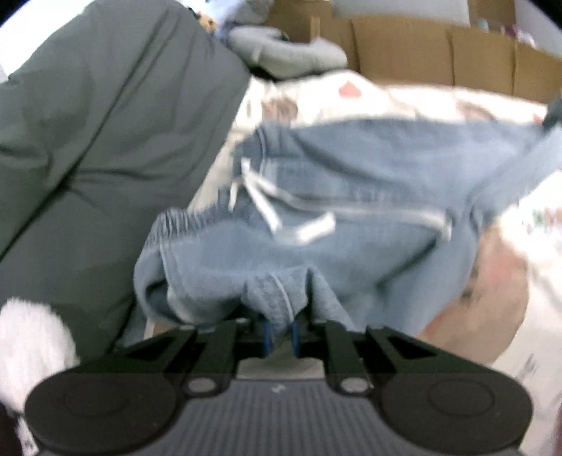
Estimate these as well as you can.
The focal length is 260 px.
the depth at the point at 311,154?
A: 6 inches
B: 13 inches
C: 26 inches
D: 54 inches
B
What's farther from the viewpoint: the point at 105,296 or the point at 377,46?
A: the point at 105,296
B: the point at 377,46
B
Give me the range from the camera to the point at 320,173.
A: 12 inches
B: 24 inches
A
